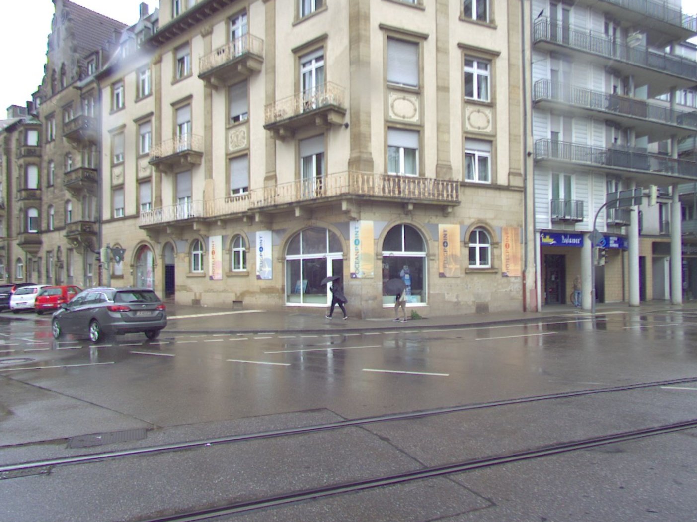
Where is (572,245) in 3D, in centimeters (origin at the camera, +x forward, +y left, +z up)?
(2524, -1135, 77)

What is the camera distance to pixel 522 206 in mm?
23001

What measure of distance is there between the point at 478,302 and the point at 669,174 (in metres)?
14.5

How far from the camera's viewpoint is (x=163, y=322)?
12.9m

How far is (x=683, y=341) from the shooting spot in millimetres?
28512

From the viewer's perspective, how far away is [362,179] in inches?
754

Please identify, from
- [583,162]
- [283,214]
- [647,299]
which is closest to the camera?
[283,214]

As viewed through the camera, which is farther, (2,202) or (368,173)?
(2,202)

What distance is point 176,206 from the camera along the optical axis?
28377 millimetres

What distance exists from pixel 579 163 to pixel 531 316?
7.72 m

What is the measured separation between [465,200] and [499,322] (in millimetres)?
5376

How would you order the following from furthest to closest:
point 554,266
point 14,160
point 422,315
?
point 14,160, point 554,266, point 422,315

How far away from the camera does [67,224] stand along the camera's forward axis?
126 feet

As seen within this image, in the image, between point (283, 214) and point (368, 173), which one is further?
point (283, 214)

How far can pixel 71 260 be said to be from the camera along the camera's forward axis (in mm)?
37924

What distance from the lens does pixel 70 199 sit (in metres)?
37.6

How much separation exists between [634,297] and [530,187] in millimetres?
9596

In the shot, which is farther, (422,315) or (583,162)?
(583,162)

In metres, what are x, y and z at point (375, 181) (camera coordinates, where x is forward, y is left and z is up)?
(19.79, -1.08, 3.08)

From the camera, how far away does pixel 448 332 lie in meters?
21.0

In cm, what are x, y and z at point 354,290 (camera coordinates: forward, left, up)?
(1959, -26, -114)

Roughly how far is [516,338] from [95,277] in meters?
28.2

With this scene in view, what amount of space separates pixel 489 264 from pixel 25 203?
38080 mm
